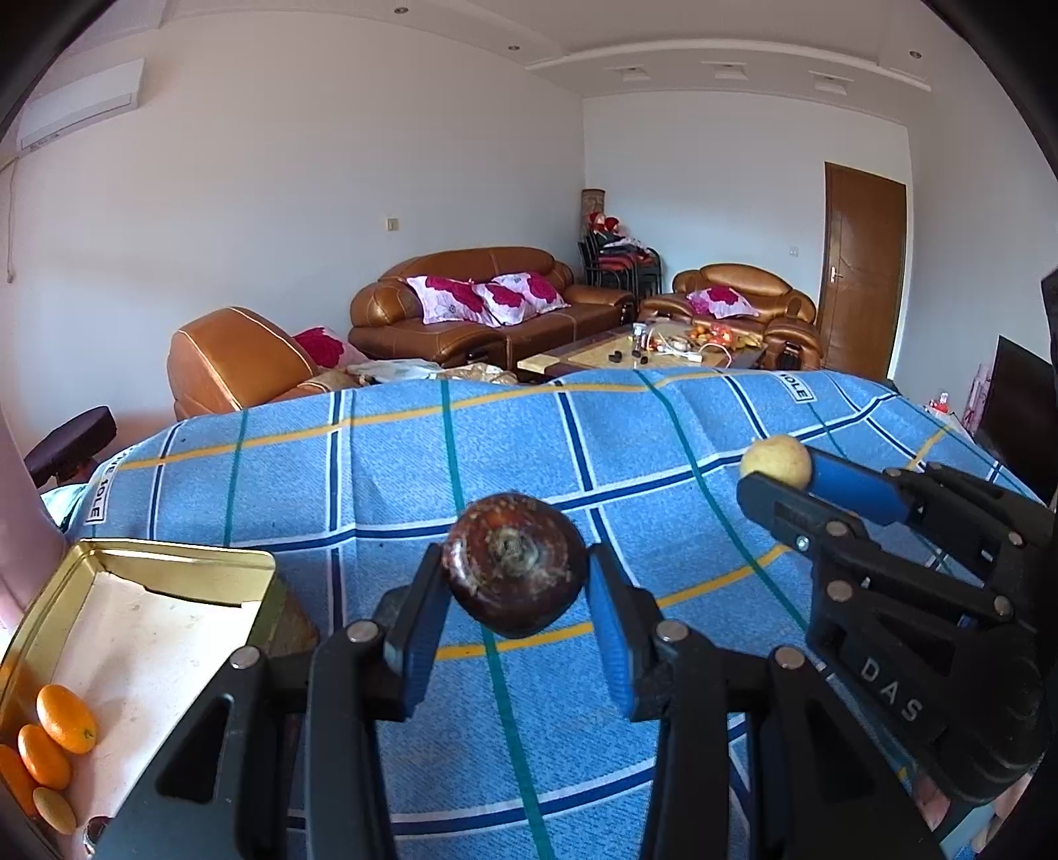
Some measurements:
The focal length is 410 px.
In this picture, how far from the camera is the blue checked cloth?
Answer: The depth is 9.8 inches.
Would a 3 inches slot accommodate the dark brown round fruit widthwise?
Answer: yep
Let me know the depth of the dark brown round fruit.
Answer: 4.1 inches.
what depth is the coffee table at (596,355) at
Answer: The depth is 63.5 inches.
